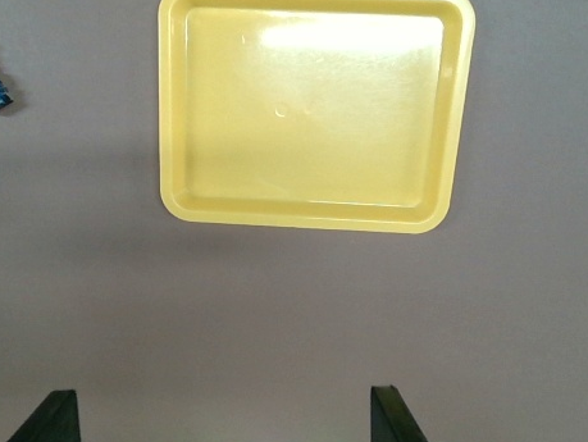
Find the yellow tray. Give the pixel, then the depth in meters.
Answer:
(311,113), 0.568 meters

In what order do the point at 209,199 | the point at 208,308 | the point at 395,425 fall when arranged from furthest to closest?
the point at 208,308 > the point at 209,199 > the point at 395,425

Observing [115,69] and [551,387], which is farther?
[551,387]

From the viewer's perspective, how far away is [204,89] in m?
0.560

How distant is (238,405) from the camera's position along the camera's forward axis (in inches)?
26.38

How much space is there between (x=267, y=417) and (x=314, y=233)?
268 mm

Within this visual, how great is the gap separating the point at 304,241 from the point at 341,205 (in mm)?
63

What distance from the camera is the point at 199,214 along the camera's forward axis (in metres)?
0.574

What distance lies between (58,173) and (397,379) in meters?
0.504

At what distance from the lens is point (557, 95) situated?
562 millimetres

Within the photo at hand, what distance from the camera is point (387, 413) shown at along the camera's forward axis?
0.435ft

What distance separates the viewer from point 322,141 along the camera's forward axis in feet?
1.893

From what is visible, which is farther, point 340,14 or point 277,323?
point 277,323

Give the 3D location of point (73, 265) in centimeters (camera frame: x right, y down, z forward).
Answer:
(-28.3, 5.8, 61.7)

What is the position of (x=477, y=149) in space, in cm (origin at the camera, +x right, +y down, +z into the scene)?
(20.7, -8.2, 57.8)

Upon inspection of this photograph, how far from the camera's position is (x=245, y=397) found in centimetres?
66.7

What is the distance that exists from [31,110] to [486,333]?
621 millimetres

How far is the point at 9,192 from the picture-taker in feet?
1.941
